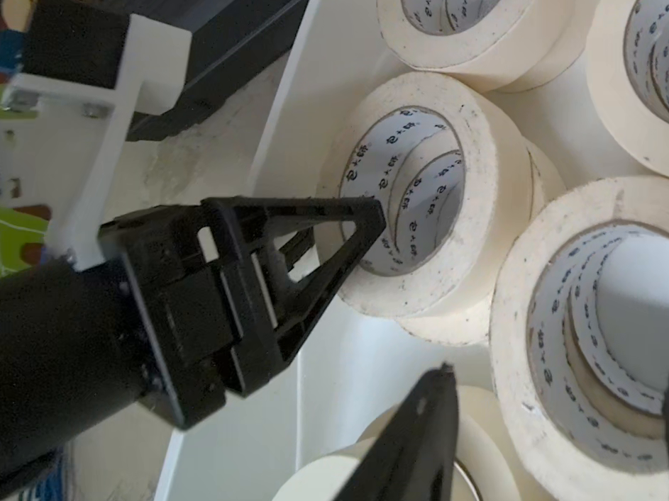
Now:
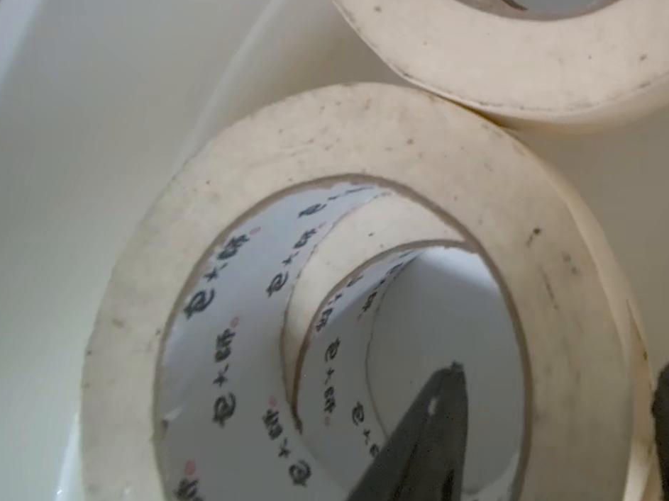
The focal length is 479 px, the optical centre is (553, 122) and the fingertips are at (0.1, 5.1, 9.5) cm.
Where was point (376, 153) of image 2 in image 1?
[407, 97]
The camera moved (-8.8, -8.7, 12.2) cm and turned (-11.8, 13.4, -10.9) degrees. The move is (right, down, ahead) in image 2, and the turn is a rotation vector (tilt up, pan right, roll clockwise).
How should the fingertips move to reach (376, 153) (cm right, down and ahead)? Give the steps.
In image 1: (407, 97)
Lens distortion: small
With the camera's turn undone = (407, 97) rotated by (11.8, -13.4, 10.9) degrees = (283, -56)
Parallax in y = -56 - 153 = -209 px
Pixels from centre = -56 - 122 = -178 px
Depth = (focal length · move down - pixels from centre · move ahead) / parallax = (479 · (-8.7) - (-178) · 12.2) / (-209) = (-4167.3 - (-2171.6)) / (-209) = -1995.7 / (-209) = 9.5 cm
Right of the camera = (x - centre x) · depth / focal length = (376 - 553) · 9.5 / 479 = -3.5 cm
Down from the camera = (y - centre y) · depth / focal length = (153 - 122) · 9.5 / 479 = 0.6 cm
Offset = (right, down, depth) - fingertips = (-3.5, 0.6, 9.5) - (0.1, 5.1, 9.5) = (-3.6, -4.5, 0.0) cm
Would closing now pinch that exact spot? no
